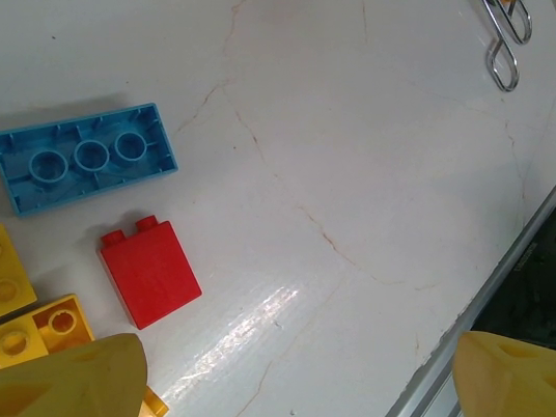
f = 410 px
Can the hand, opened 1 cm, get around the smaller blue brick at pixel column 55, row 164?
no

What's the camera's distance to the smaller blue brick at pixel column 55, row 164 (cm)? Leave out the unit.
15.9

